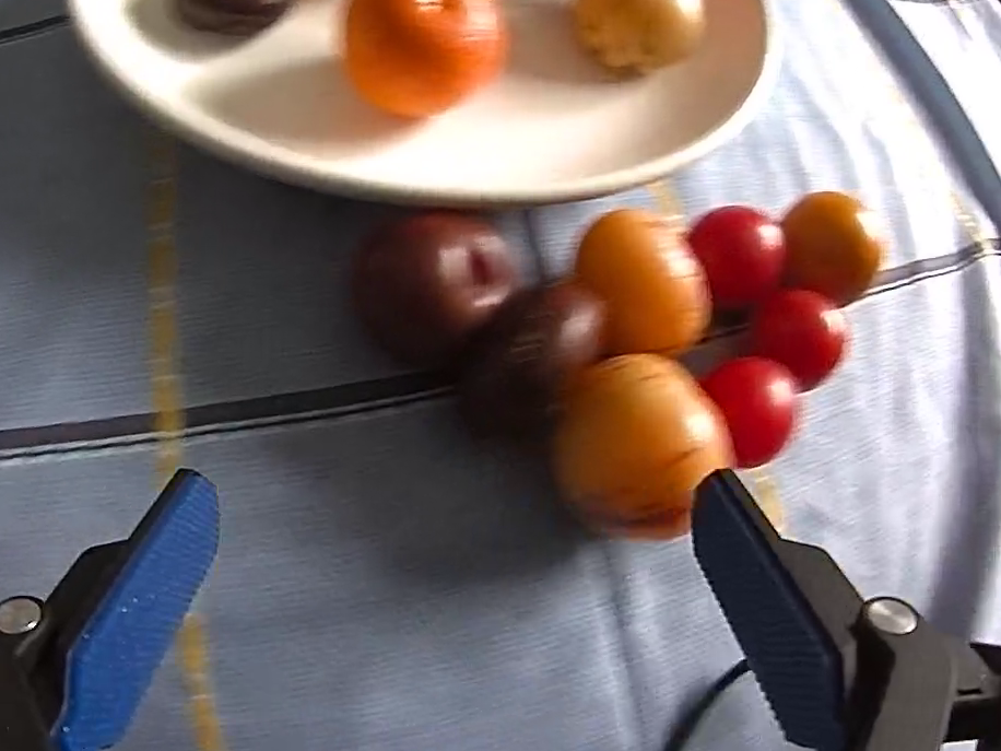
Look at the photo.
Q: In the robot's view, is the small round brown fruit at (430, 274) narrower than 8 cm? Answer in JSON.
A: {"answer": true}
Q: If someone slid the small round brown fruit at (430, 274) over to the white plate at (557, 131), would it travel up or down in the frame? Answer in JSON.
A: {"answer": "up"}
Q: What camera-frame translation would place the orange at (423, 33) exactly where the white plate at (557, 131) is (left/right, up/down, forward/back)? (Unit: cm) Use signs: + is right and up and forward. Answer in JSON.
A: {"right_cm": 4.1, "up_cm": -1.7, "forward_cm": 3.9}
